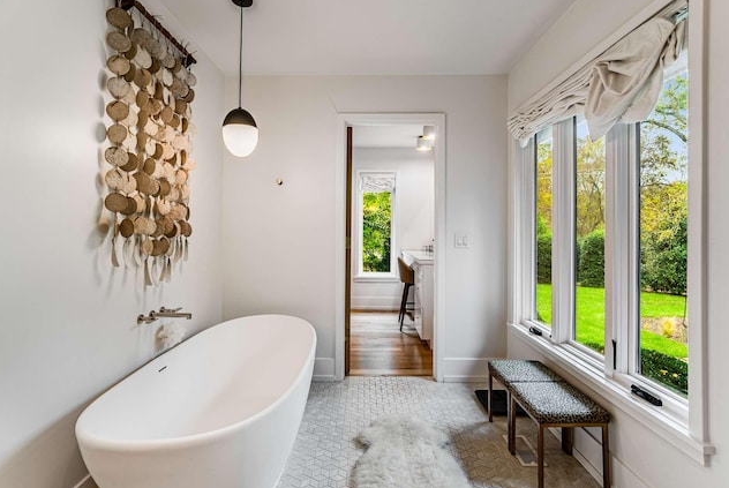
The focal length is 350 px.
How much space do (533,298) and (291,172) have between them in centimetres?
214

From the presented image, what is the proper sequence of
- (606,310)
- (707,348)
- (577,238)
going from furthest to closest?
1. (577,238)
2. (606,310)
3. (707,348)

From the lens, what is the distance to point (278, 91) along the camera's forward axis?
2892 millimetres

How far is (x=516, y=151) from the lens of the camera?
277 cm

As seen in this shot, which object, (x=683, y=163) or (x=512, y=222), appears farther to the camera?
(x=512, y=222)

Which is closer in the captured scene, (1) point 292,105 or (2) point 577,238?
(2) point 577,238

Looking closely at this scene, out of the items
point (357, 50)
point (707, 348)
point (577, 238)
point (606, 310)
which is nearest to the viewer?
point (707, 348)

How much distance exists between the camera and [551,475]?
1.77 meters

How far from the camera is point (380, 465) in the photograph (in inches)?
70.7

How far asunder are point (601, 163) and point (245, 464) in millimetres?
2137

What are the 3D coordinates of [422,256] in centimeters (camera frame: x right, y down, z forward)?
(72, 16, 435)

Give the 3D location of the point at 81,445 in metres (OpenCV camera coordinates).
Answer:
(-0.92, 0.66, 1.15)

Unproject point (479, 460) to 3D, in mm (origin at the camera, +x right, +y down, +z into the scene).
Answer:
(608, 1149, 1875)

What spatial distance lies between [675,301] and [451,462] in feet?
4.20

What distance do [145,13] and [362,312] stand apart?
14.2 ft

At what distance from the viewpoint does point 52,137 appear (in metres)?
1.33

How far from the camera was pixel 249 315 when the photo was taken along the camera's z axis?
9.68ft

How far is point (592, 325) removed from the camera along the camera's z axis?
1954mm

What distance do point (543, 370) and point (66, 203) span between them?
2.53 meters

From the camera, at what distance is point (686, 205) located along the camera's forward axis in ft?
4.43

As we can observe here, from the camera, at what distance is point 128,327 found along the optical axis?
1.79m

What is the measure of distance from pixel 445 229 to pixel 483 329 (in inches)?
35.0

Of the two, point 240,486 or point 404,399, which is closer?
point 240,486
